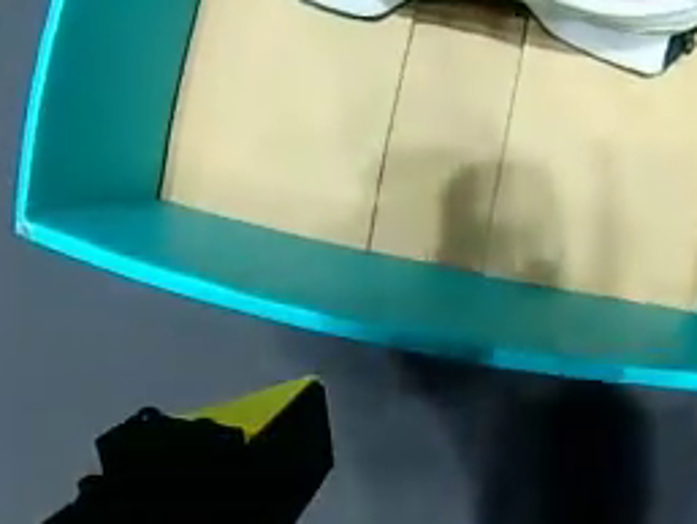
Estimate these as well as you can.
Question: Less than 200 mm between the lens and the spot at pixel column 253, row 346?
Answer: No.

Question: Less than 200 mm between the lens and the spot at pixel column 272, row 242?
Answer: No.

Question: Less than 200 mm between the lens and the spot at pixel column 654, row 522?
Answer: No.

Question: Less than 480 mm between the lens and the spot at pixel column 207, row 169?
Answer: Yes.

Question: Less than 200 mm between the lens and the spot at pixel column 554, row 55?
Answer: No.

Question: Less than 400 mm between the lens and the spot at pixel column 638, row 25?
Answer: Yes.

